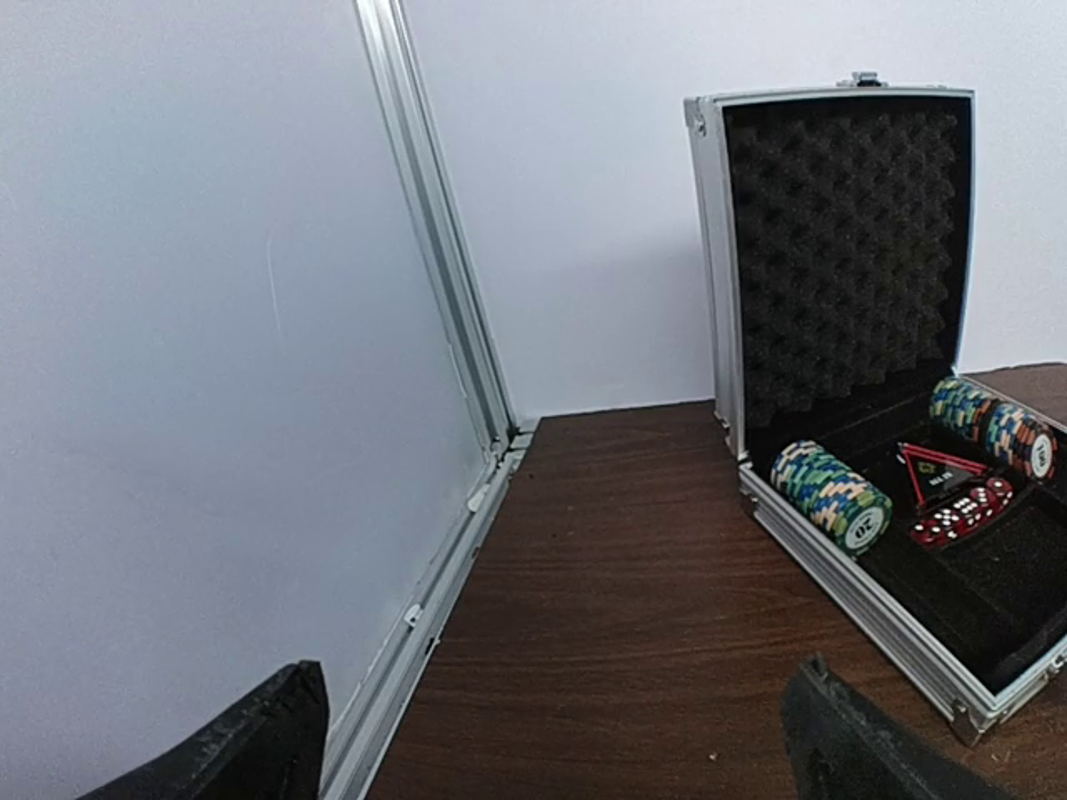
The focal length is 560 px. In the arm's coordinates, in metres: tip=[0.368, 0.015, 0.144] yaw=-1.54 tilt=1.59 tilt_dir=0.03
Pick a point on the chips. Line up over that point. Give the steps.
Chips: at (832, 494)
Where the gripper would land: below the picture
Error right in the picture ≈ 0.129 m
Error up in the picture ≈ 0.164 m
Picture right, in the arm's axes = (cos(yaw), sin(yaw)) = (cos(-1.54), sin(-1.54)) = (0.031, -1.000)
Picture up, in the arm's axes = (-sin(yaw), cos(yaw)) = (1.000, 0.031)
Move = error right × picture right + error up × picture up = 0.129 × (0.031, -1.000) + 0.164 × (1.000, 0.031) = (0.168, -0.124) m
New position = tip + move = (0.368, 0.015) + (0.168, -0.124) = (0.536, -0.109) m
Length of the move = √(0.168² + (-0.124)²) = 0.209 m
Already lined up (within 0.02 m)? 0.209 ≥ 0.02, so no
